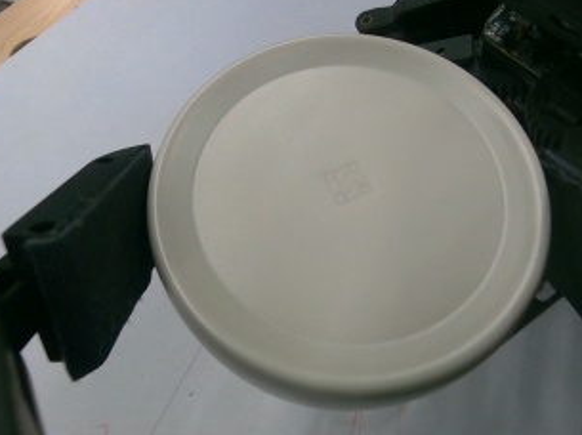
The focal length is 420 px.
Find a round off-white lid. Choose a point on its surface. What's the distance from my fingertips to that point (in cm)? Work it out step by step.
Where the fingertips would meet: at (335, 188), depth ~ 10.8 cm
Round off-white lid: at (346, 210), depth ~ 8.3 cm
Ahead = object depth - fingertip depth = 8.3 - 10.8 = -2.5 cm
Right of the fingertips ~ 0.1 cm
Down from the fingertips ~ 0.6 cm
Straight-line distance = sqrt(ahead**2 + right**2 + down**2) = sqrt((-2.5)**2 + 0.1**2 + 0.6**2) = 2.6 cm
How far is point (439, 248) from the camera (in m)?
0.080
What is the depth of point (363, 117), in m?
0.091
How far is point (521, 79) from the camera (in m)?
0.138
